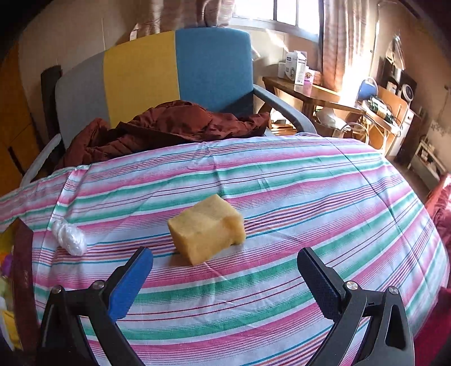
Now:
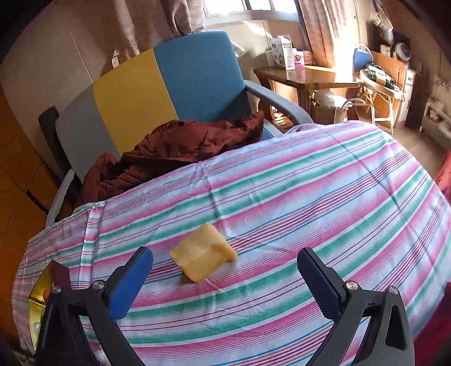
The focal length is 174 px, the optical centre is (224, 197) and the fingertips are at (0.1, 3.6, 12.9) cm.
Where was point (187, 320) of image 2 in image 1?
[175, 313]
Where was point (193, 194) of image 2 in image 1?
[195, 170]
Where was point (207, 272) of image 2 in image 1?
[208, 253]
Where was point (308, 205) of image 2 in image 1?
[316, 200]
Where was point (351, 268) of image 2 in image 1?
[357, 265]
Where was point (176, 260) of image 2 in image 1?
[168, 237]
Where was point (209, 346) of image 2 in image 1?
[204, 347]
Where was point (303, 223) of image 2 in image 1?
[312, 216]
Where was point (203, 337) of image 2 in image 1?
[196, 336]
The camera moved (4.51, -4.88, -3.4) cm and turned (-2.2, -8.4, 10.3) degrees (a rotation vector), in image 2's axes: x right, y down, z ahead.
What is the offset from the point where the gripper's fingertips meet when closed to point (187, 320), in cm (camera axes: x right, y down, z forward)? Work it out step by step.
Match in image 1: (175, 313)
Lens distortion: too large to triangulate
Depth by eye ≈ 19.4 cm
Right of the camera ≈ -5.3 cm
Down from the camera ≈ 17.3 cm
Offset = (right, down, depth) - fingertips = (-5.3, 17.3, 19.4) - (0.1, 3.6, 12.9) = (-5.4, 13.7, 6.5) cm
Between the fingers? no
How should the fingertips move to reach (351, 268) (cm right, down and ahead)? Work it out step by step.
Match in image 1: (357, 265)
Lens distortion: too large to triangulate
Depth by eye ≈ 18.4 cm
Right of the camera ≈ 18.1 cm
Down from the camera ≈ 10.2 cm
Offset = (right, down, depth) - fingertips = (18.1, 10.2, 18.4) - (0.1, 3.6, 12.9) = (18.0, 6.6, 5.5) cm
Between the fingers? no
